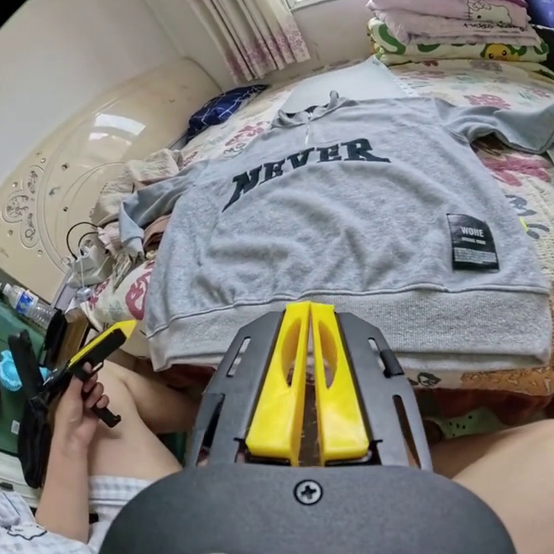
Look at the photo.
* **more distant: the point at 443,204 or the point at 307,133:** The point at 307,133
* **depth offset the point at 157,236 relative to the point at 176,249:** 12.0 cm
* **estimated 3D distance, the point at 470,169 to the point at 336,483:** 49.4 cm
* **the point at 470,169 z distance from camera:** 31.1 cm
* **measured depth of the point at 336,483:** 3.8 cm
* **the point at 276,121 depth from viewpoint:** 79.6 cm
